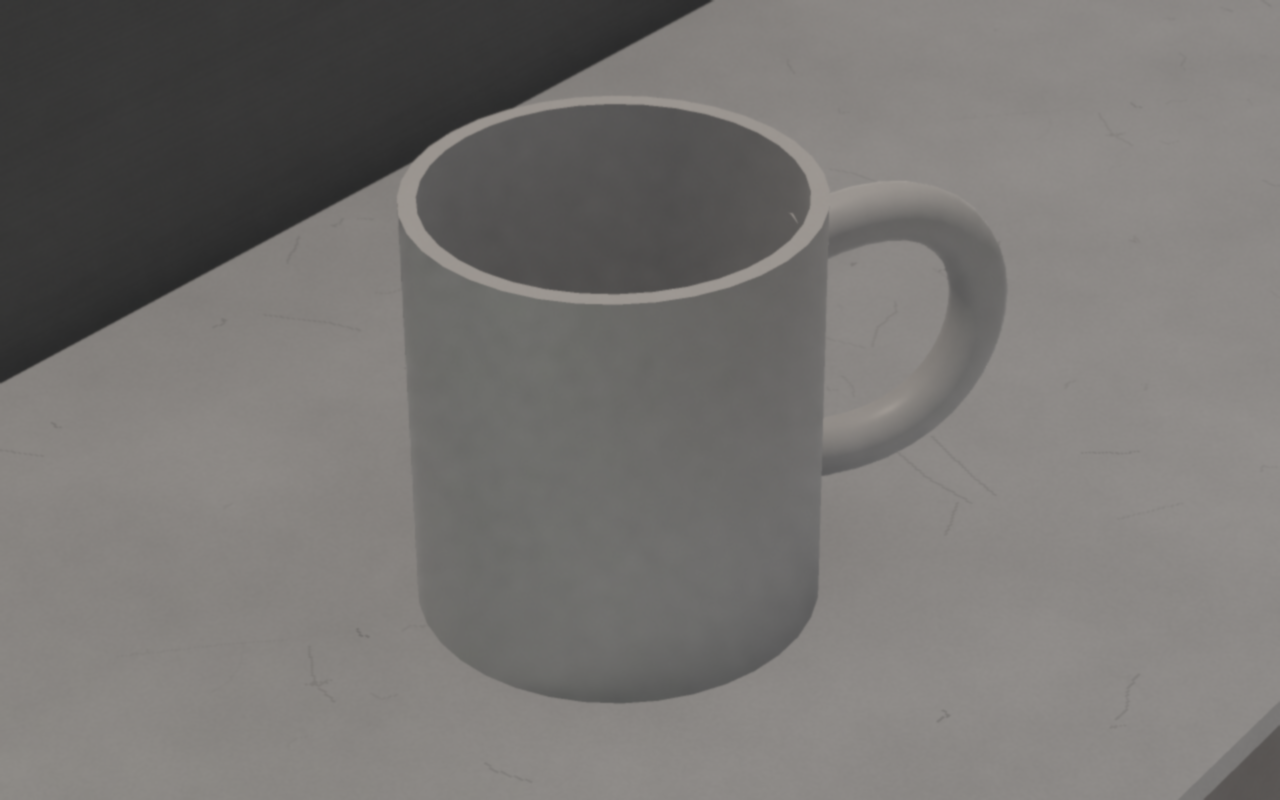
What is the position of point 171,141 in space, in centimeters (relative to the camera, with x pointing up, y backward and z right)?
(5.0, -61.4, -9.0)

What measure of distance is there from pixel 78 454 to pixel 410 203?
0.359ft

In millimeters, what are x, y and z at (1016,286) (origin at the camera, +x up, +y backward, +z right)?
(22, -629, 74)

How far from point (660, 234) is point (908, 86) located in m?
0.173

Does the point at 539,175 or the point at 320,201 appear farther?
the point at 320,201

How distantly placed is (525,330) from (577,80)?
0.233m

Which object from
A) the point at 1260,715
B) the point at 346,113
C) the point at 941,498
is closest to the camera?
the point at 1260,715

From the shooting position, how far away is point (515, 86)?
69.3 cm

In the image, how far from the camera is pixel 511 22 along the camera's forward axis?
68.4cm

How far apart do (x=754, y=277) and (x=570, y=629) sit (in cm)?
6.8

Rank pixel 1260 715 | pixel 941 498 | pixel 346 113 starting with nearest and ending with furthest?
pixel 1260 715
pixel 941 498
pixel 346 113

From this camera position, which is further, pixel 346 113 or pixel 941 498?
pixel 346 113

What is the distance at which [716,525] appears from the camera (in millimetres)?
503

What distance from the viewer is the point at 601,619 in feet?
1.666

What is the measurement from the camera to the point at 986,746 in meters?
0.507

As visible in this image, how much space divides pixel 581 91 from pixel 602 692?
219 mm

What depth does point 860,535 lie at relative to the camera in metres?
0.556

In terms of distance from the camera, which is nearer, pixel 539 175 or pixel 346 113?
pixel 539 175

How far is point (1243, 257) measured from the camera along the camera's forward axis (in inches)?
25.11

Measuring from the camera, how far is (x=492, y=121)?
52.7cm

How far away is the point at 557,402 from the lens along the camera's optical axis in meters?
0.487

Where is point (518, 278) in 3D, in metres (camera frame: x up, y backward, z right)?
(0.021, -0.544, -0.021)

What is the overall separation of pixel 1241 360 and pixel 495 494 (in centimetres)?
17.3
